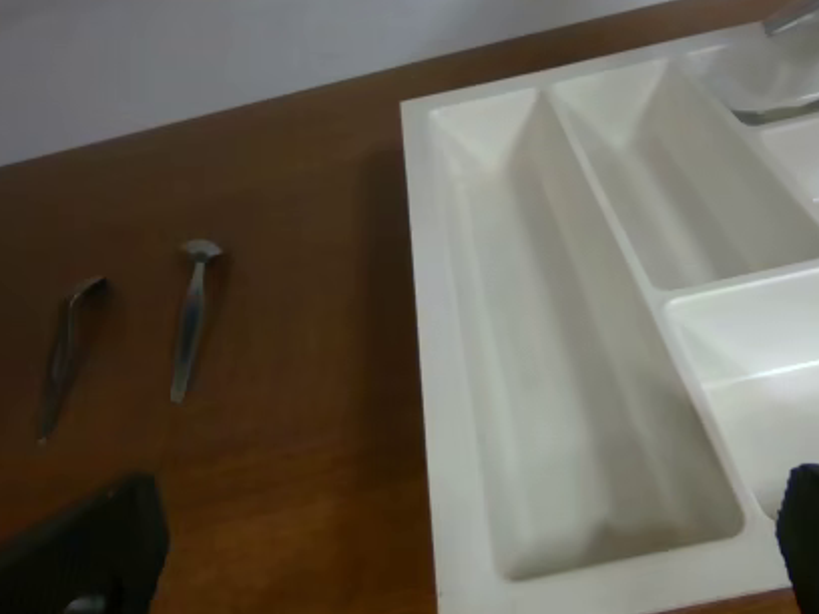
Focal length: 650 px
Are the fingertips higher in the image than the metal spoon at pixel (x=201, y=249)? No.
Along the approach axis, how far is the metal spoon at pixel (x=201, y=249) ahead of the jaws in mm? Something like 318 millimetres.
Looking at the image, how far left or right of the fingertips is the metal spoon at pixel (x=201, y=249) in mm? Approximately 182 millimetres left.
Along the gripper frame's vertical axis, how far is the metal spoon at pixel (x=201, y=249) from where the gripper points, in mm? You'd move 102 millimetres down.
